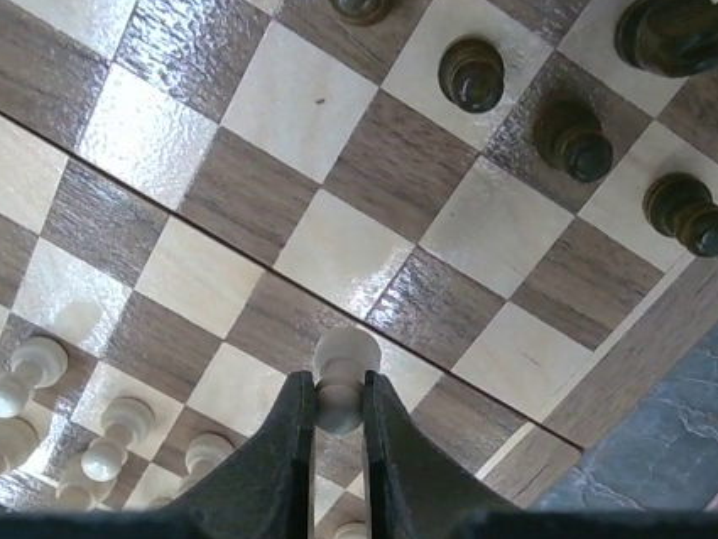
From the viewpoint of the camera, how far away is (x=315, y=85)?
16.7 cm

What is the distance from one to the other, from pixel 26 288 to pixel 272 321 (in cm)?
7.6

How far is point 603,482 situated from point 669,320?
8.6 cm

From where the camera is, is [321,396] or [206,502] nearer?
[206,502]

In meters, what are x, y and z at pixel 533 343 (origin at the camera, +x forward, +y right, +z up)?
(0.191, 0.050, -0.022)

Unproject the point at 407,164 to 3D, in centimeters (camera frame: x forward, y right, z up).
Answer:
(17.3, 1.3, 2.7)

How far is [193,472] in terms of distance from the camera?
21.7 centimetres

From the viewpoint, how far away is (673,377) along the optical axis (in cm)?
22.2

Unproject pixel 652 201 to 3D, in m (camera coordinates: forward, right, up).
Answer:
(0.167, 0.074, 0.017)

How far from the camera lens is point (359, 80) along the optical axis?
165 millimetres

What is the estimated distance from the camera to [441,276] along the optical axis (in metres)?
0.185

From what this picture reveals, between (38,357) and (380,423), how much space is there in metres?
0.137

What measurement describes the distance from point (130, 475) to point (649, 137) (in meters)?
0.195

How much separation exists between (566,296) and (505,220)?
1.14 inches

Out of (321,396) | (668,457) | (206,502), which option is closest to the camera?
(206,502)

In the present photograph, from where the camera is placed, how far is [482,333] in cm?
19.1

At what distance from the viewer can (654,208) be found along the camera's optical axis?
0.167 meters

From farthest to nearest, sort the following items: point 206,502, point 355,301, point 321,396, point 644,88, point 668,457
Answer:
point 668,457 → point 355,301 → point 644,88 → point 321,396 → point 206,502

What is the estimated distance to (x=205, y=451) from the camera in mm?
214

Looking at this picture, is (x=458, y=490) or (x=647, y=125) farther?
(x=647, y=125)

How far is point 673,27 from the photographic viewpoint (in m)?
0.127

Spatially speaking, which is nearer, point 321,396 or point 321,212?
point 321,396

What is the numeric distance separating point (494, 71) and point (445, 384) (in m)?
0.097
